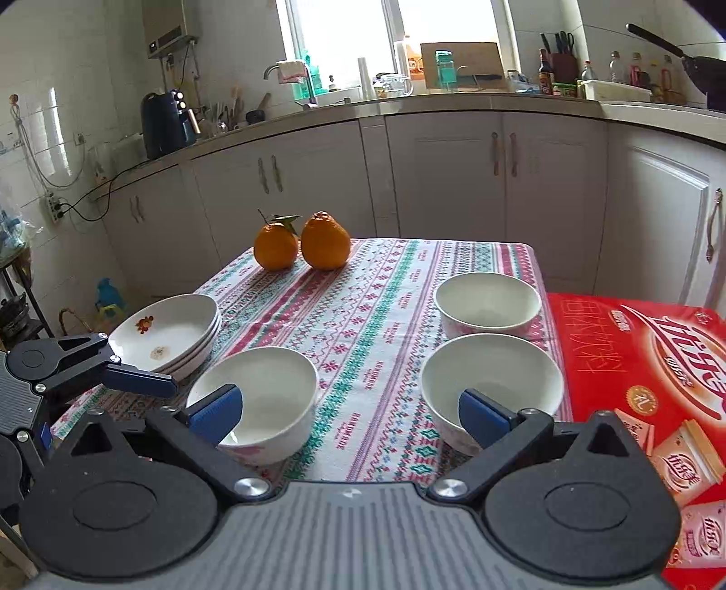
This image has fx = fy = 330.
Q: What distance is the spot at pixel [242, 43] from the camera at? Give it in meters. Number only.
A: 1.3
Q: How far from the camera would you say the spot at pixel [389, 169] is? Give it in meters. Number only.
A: 1.1
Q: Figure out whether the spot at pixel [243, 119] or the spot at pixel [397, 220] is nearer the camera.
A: spot at pixel [397, 220]
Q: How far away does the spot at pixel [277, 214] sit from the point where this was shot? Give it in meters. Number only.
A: 1.3
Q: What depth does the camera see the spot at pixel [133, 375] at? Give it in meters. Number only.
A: 0.2
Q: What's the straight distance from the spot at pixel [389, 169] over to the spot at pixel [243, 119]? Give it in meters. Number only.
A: 1.0
